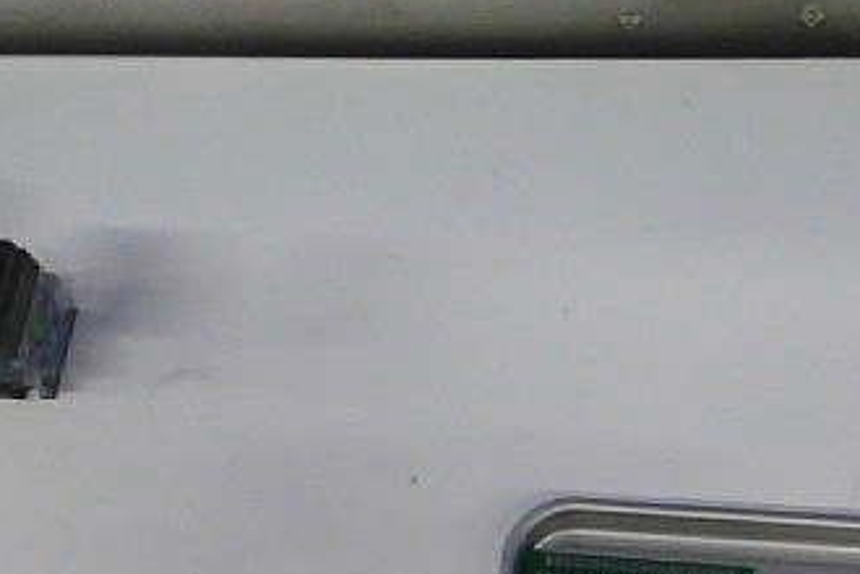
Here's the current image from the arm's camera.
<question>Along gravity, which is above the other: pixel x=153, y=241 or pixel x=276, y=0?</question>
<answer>pixel x=276, y=0</answer>
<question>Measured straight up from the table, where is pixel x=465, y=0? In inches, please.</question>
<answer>0.8</answer>
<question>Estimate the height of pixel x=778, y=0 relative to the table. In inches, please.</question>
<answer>0.7</answer>
